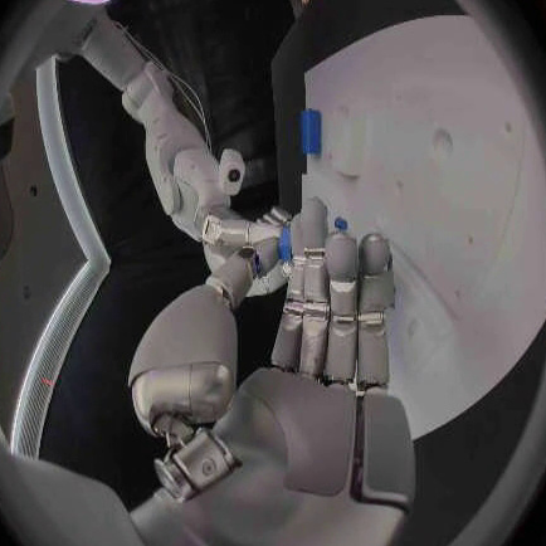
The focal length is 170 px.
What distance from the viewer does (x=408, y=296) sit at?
125 millimetres

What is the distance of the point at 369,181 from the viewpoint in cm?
15.9

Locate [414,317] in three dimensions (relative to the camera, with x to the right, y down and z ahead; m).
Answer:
(0.125, 0.031, 0.119)

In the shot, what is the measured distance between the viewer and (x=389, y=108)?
0.339 ft

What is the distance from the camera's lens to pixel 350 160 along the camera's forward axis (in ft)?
0.546

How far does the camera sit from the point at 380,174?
0.138 metres

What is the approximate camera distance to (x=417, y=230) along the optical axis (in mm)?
107

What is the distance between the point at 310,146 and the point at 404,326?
23.9 cm

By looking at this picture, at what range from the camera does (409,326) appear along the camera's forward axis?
12.4 centimetres

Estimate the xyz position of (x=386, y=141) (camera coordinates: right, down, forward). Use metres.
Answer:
(0.105, -0.095, 0.118)

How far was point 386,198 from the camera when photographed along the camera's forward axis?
0.137 metres

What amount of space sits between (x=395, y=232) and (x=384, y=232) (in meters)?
0.017

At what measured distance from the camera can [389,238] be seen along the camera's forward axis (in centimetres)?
14.4

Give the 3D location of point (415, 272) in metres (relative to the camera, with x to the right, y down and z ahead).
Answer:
(0.122, 0.000, 0.116)

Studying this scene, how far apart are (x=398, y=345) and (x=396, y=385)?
40 millimetres
